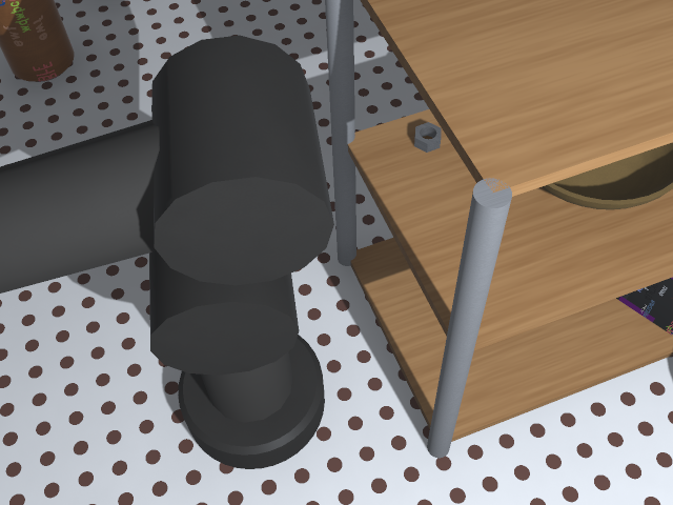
The nearer to the camera, of the nut at (x=430, y=132) and the spot at (x=180, y=253), is the spot at (x=180, y=253).
The spot at (x=633, y=326) lies at roughly 23 in from the camera.
Measured from the camera, the spot at (x=315, y=211) is 13 in away.
Looking through the camera, the spot at (x=140, y=288) is about 24 in away.
The difference in camera distance, the spot at (x=480, y=372) minus the spot at (x=191, y=281), is 7 in.
The distance from the camera to the spot at (x=619, y=69) is 14 in.
